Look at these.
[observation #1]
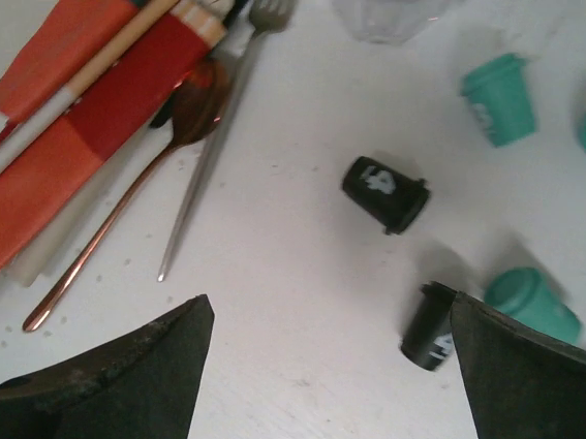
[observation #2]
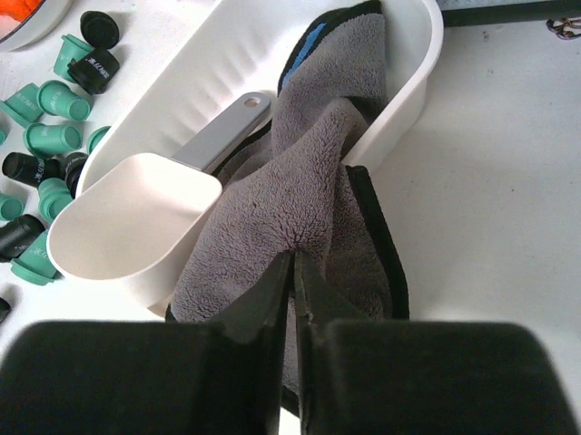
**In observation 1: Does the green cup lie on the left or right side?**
Right.

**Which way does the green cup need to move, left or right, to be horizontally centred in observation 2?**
Right.

